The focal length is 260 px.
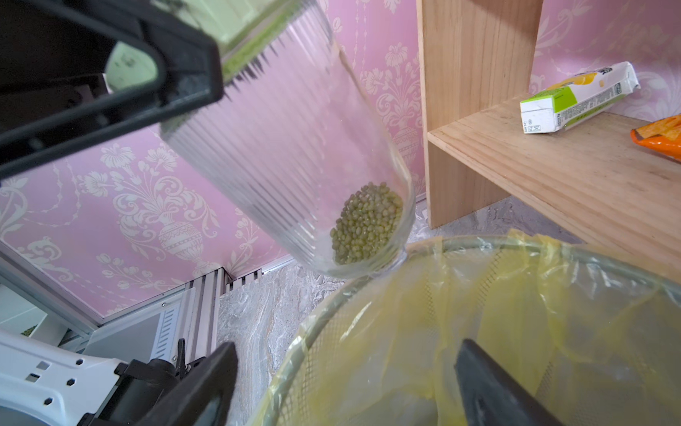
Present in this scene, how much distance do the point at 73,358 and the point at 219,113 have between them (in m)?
0.387

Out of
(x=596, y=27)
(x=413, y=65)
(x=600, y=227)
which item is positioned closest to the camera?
(x=600, y=227)

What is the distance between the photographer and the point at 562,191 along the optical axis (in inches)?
10.42

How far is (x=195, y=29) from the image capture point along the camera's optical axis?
0.066 m

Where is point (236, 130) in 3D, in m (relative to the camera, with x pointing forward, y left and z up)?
(0.086, 0.035, 0.026)

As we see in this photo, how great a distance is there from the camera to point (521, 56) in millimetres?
412

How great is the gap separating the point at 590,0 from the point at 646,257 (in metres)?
0.406

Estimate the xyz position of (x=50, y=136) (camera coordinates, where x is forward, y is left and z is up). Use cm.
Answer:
(6.7, 7.5, 1.8)

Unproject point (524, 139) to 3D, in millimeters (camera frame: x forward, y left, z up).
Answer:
(349, -253, 95)

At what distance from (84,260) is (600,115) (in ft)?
3.043

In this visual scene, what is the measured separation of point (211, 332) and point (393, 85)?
60.4 centimetres

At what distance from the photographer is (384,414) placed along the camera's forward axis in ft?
0.654

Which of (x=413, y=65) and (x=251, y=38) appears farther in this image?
(x=413, y=65)

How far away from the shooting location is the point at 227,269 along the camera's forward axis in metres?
0.658

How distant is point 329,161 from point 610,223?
10.65 inches

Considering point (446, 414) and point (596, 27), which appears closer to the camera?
point (446, 414)

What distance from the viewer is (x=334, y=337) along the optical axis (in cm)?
16.5

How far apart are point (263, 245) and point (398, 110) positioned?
44.5 cm

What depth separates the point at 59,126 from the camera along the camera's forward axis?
66mm

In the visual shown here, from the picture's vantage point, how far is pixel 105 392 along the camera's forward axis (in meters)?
0.292

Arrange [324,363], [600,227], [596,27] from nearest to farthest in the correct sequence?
[324,363], [600,227], [596,27]

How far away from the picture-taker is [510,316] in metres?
0.186
